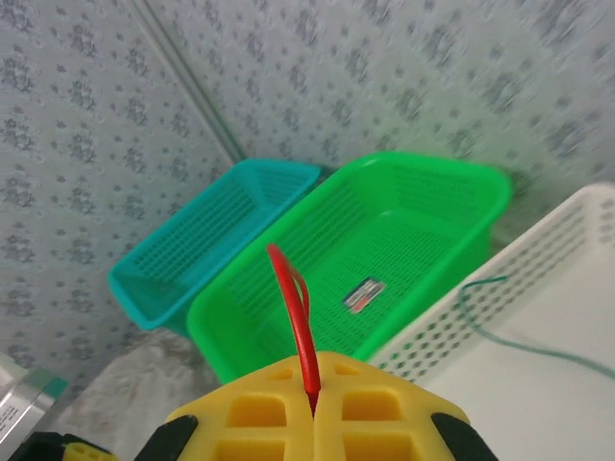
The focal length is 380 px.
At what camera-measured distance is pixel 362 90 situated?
52.3cm

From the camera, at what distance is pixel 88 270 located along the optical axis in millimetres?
649

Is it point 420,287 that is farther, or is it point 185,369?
point 185,369

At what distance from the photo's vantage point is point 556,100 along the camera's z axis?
0.386m

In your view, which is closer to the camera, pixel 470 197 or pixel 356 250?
pixel 470 197

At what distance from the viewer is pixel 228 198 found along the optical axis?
76.1 centimetres

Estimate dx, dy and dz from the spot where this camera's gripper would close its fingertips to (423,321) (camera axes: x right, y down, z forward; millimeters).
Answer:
(103, 46, 246)

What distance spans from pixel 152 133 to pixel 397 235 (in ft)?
1.599

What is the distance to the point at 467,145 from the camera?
1.591ft

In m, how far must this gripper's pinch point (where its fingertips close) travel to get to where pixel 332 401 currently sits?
0.026

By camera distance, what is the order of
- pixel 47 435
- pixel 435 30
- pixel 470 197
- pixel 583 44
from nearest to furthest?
1. pixel 47 435
2. pixel 583 44
3. pixel 435 30
4. pixel 470 197

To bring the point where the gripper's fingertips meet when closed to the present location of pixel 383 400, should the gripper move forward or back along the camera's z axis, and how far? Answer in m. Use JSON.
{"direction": "back", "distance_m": 0.022}

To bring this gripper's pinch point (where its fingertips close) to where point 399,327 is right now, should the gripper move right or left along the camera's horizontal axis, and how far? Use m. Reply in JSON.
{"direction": "right", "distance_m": 0.081}

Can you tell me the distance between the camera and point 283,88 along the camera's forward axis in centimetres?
61.3

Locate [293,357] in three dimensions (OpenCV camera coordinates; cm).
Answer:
(-0.4, 3.0, 8.8)

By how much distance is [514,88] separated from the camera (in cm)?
40.3

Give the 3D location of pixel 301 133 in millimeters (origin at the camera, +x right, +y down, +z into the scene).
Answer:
(-13, -173, 664)

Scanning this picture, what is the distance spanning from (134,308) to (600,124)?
0.604 meters

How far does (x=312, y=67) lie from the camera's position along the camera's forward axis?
547 millimetres

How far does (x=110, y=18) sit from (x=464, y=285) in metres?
0.693

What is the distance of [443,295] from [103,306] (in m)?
0.593

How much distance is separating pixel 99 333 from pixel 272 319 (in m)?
0.360

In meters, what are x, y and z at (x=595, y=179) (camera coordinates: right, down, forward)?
(0.322, -0.058, 0.418)

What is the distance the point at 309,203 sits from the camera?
0.551m

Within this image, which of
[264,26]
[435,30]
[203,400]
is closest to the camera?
[203,400]

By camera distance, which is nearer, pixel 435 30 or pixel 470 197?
pixel 435 30
